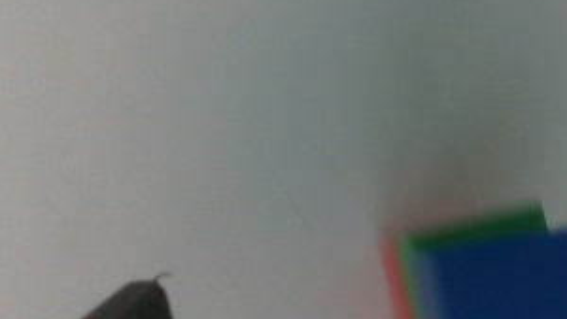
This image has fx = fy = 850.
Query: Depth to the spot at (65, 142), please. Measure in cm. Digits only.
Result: 38.5
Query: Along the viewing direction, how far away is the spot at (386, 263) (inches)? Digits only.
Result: 14.7
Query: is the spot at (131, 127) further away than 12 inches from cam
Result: Yes
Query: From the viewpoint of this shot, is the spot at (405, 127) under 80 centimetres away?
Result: Yes
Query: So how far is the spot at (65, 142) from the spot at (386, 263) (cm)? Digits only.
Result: 14.7
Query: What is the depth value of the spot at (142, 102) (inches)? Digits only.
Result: 15.2
